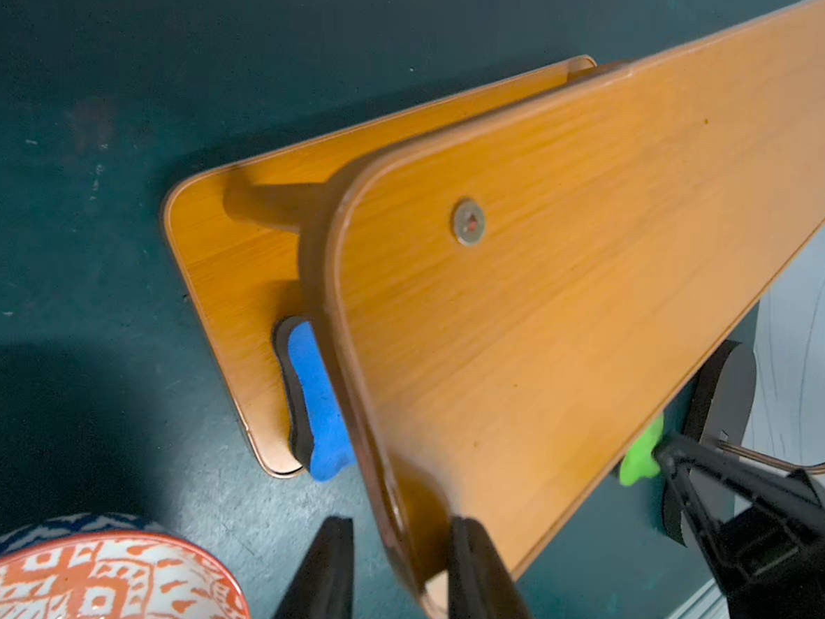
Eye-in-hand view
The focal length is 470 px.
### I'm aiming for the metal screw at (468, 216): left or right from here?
right

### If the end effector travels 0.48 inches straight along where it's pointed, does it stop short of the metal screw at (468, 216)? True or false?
true

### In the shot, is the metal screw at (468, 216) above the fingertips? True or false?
true

